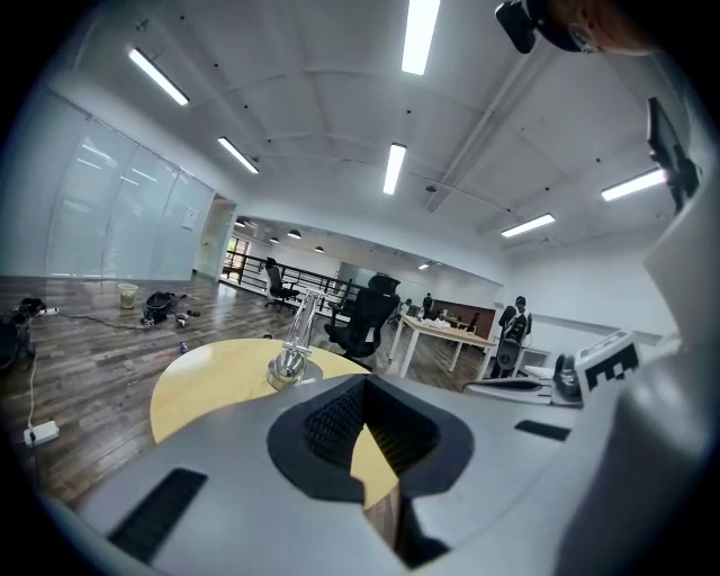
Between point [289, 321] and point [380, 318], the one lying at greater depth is point [289, 321].
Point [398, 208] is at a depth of 3.89 m.
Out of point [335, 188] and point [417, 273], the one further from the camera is point [417, 273].
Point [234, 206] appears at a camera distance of 3.86 m.
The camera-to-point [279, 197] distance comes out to 3.92 m.
